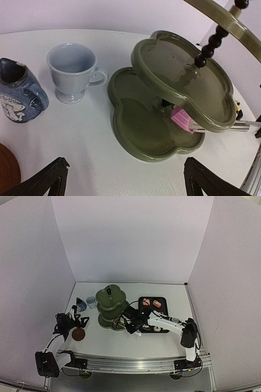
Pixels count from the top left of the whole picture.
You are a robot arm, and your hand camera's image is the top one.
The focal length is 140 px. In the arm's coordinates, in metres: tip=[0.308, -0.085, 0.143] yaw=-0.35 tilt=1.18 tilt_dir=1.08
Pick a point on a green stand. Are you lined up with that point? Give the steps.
Green stand: pixel (163, 53)
Where the gripper would land if lowered straight down: (98, 181)
Offset right in the image ≈ 0.073 m
Offset up in the image ≈ 0.199 m
Image right, in the arm's axes = (cos(yaw), sin(yaw)) = (cos(-0.35), sin(-0.35)) = (0.939, -0.343)
Image up, in the arm's axes = (-sin(yaw), cos(yaw)) = (0.343, 0.939)
Move = offset right × image right + offset up × image up = 0.073 × (0.939, -0.343) + 0.199 × (0.343, 0.939) = (0.137, 0.162) m
Target = tip + move = (0.308, -0.085) + (0.137, 0.162) = (0.445, 0.077) m
Length of the move = √(0.137² + 0.162²) = 0.212 m
Lined up (within 0.02 m)? 0.212 ≥ 0.02, so no
